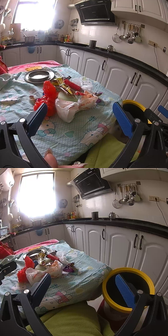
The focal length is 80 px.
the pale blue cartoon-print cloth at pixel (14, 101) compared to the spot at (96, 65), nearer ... the pale blue cartoon-print cloth at pixel (14, 101)
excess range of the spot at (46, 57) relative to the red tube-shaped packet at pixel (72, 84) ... 111.4 cm
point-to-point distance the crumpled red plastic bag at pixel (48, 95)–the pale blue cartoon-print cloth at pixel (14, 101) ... 16.5 cm
